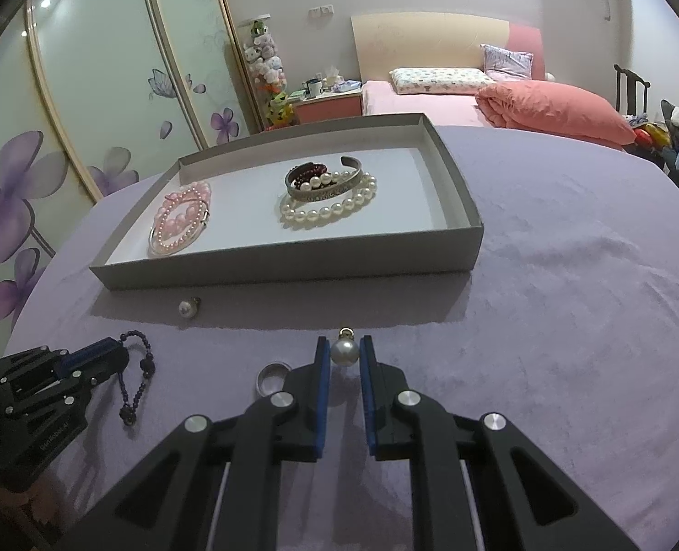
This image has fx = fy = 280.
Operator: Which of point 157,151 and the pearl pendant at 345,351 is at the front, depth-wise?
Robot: The pearl pendant at 345,351
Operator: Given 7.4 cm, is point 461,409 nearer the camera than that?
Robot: No
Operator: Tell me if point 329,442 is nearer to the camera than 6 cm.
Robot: No
